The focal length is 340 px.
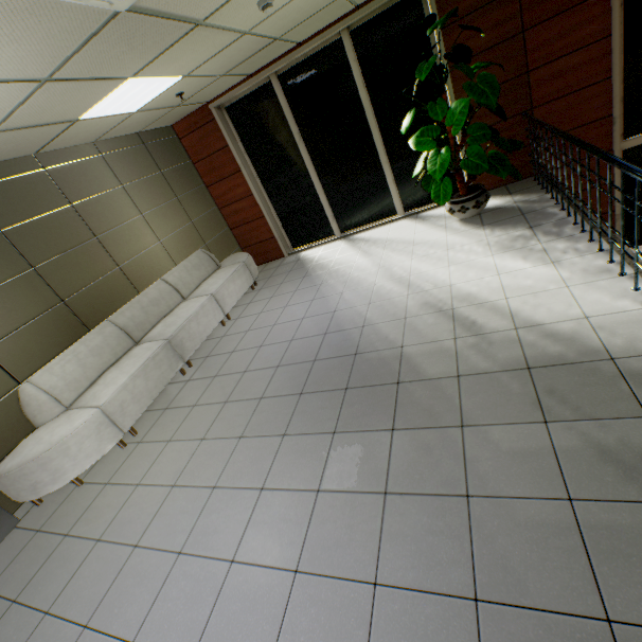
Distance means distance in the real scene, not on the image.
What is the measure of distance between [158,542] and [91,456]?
1576mm

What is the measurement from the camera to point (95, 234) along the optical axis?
4.94 metres

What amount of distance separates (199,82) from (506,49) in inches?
175

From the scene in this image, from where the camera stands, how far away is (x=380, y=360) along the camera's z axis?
11.0 ft

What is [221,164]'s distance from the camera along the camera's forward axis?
6.92 m

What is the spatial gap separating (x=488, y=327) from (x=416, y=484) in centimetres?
163

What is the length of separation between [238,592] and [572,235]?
4.52 meters

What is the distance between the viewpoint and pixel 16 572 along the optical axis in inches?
119

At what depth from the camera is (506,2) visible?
4.57 metres

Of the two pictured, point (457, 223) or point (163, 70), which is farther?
point (457, 223)

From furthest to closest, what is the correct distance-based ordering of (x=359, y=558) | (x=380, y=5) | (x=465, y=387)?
(x=380, y=5), (x=465, y=387), (x=359, y=558)

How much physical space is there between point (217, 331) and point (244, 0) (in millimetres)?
4244

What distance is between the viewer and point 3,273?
12.8 ft

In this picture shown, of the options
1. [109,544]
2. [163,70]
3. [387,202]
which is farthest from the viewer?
[387,202]

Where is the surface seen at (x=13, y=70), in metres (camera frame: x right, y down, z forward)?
(-2.21, -1.80, 2.40)

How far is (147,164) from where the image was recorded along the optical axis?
601 cm

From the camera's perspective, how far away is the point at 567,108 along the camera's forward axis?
504 cm

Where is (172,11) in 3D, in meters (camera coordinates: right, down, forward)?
(-1.18, -2.46, 2.66)

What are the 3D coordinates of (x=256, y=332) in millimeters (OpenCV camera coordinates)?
(-961, 164, 5079)

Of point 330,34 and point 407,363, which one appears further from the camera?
point 330,34

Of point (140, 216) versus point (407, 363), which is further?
point (140, 216)

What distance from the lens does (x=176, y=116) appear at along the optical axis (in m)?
6.12

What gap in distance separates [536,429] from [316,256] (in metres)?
5.32
